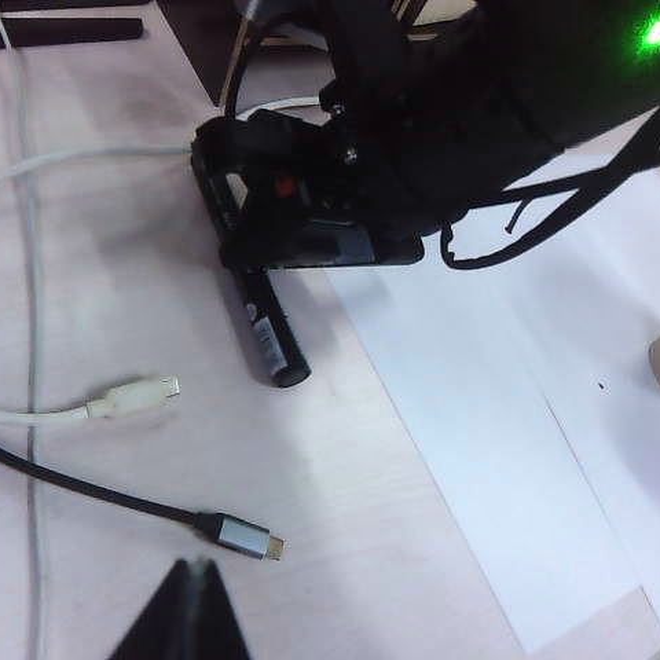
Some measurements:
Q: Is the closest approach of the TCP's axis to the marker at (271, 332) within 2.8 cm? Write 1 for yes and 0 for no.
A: 0
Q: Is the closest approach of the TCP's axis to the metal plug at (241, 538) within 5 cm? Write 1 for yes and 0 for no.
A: 0
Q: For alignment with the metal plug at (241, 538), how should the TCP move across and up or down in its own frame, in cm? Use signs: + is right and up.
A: 0.1, -11.0
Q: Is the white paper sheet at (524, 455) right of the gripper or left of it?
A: right
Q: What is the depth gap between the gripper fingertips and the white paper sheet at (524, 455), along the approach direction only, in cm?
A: 17.8
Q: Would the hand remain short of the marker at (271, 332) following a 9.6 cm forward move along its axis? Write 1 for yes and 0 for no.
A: 1
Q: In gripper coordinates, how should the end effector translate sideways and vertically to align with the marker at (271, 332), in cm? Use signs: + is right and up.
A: 1.3, -5.9
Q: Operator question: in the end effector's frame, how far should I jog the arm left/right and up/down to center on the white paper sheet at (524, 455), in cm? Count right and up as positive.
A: 13.9, -12.5
